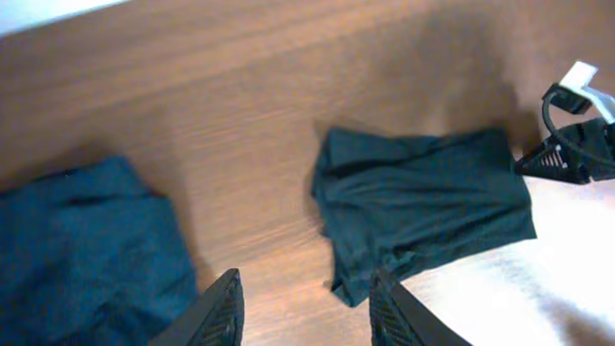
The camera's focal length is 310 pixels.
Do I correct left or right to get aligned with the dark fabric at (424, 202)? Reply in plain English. Measured against the claw, the dark fabric at (424, 202) lies right.
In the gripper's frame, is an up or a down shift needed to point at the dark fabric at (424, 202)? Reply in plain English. In gripper coordinates, pointing straight at the dark fabric at (424, 202) requires the gripper to move down.
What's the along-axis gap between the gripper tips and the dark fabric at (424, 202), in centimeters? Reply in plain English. The approach depth from the fingertips to the dark fabric at (424, 202) is about 29.9 centimeters.
